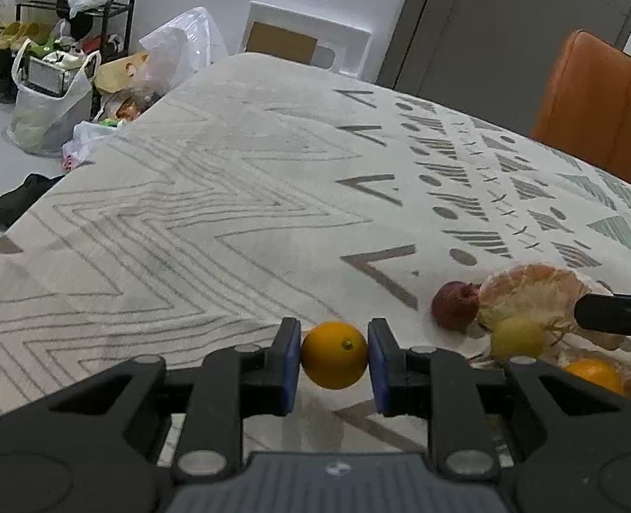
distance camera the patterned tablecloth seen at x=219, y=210 23.8 cm
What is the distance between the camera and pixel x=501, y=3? 135.8 cm
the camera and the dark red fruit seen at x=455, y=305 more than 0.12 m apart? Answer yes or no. yes
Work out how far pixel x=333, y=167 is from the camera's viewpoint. 30.7 cm
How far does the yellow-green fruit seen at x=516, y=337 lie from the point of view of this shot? 20.3 cm
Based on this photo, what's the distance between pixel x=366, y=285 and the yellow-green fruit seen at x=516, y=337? 7.9 cm
